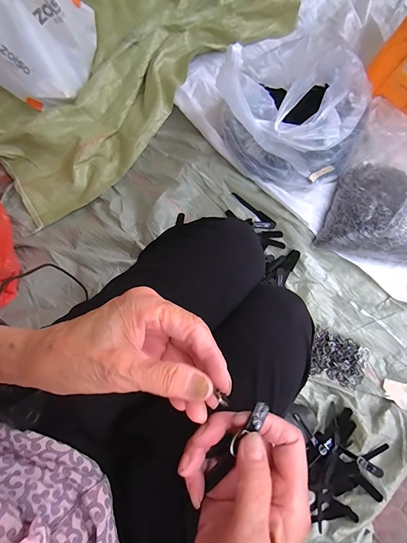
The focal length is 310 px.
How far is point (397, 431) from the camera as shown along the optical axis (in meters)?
0.637

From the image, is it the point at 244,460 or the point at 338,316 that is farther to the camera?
the point at 338,316

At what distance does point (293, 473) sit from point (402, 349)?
2.058 feet

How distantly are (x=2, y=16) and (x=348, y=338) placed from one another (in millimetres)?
1080

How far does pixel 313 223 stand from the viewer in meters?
0.767

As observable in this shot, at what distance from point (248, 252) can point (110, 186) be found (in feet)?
1.871

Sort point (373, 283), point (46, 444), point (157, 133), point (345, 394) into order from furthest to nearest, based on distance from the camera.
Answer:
point (157, 133), point (373, 283), point (345, 394), point (46, 444)

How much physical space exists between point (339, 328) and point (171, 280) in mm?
557

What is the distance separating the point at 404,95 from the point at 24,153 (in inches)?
37.41

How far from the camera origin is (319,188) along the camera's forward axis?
2.570 feet

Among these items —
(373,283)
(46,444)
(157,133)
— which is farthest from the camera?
(157,133)

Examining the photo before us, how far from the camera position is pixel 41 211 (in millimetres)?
755

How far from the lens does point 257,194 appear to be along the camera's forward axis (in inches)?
30.80

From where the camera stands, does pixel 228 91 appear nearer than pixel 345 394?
Yes

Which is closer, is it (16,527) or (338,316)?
(16,527)

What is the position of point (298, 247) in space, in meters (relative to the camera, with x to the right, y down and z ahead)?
(0.231, -0.060, 0.753)

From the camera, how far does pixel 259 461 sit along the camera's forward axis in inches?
7.89

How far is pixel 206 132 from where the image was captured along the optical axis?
32.17 inches

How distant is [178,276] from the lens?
1.014ft

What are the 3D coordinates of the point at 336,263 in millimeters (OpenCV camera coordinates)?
(330, -21, 760)

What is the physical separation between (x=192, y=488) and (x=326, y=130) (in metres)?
0.667

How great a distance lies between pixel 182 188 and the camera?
0.783m

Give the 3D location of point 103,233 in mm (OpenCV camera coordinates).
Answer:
(-247, -94, 758)
